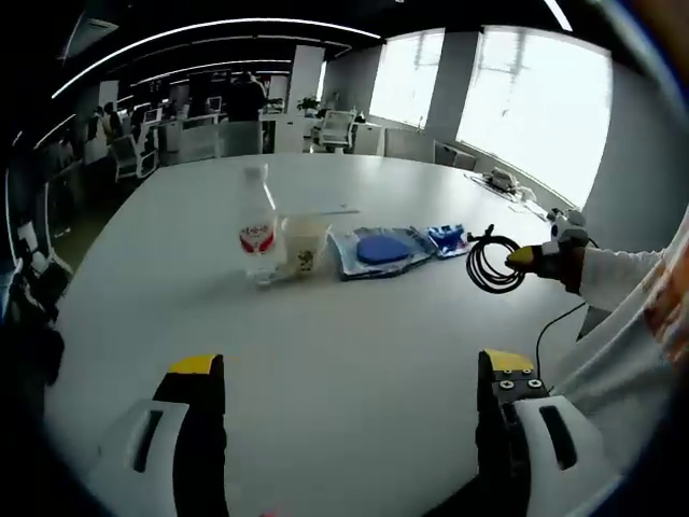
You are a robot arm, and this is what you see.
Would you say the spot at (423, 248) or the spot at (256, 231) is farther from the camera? The spot at (423, 248).
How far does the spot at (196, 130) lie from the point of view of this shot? 77.3 cm.
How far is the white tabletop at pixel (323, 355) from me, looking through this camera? 25.1 cm.
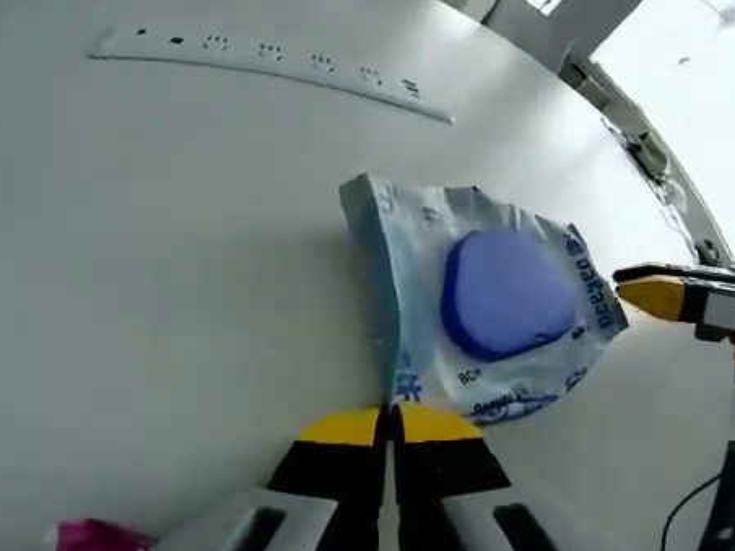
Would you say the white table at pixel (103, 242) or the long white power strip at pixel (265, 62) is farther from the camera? The long white power strip.
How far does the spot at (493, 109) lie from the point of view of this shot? 34.1 cm.
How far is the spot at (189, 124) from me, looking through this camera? 14.6 cm.
